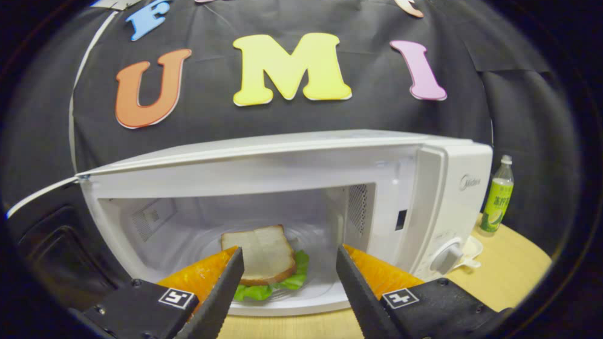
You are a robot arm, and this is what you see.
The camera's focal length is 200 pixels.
How far off is pixel (x=211, y=291) from whoever took this picture in mm? A rough figure will do.
75
Guess how far pixel (x=337, y=157) is from the lens. Measure in mm. A rough figure will do.
137
Could you work out the distance between pixel (x=211, y=291) and pixel (x=436, y=222) in mm? A rough figure will do.
176
Depth of pixel (x=361, y=172) from the viewer in mm? A rough figure will do.
142
